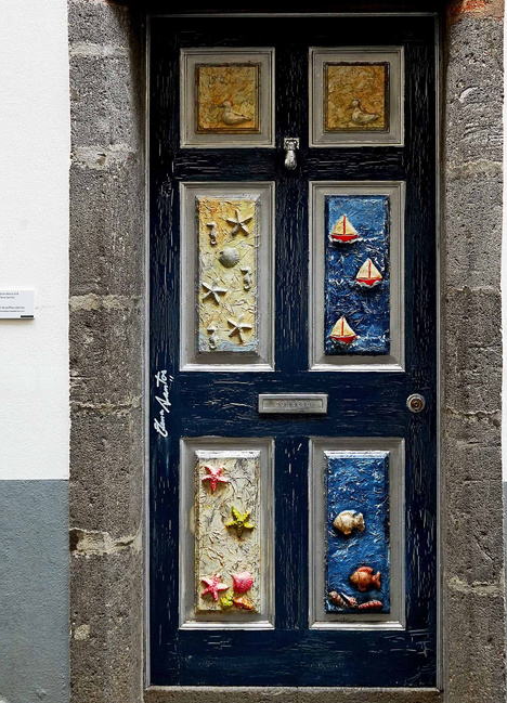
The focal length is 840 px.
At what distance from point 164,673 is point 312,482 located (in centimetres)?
92

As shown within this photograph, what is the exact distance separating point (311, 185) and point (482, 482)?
49.2 inches

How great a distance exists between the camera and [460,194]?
286 centimetres

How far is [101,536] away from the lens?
2.99m

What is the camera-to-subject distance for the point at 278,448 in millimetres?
3204

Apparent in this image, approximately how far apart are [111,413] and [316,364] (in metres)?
0.78

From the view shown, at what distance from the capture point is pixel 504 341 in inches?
113

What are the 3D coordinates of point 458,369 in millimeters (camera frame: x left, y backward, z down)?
(-713, -2884, 64)

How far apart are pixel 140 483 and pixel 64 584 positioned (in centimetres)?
43

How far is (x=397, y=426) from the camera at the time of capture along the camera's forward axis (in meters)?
3.16

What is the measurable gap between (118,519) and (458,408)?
1252mm

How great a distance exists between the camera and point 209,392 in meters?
3.21

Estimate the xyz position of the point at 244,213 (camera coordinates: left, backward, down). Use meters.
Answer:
(0.03, -3.17, -0.52)

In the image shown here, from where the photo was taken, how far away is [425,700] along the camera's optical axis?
313 cm

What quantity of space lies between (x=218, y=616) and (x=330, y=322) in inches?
47.2

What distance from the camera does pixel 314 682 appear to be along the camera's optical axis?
10.6 feet

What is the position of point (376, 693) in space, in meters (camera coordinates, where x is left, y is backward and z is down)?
(-0.46, -3.16, 1.27)

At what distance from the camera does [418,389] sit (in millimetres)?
3142
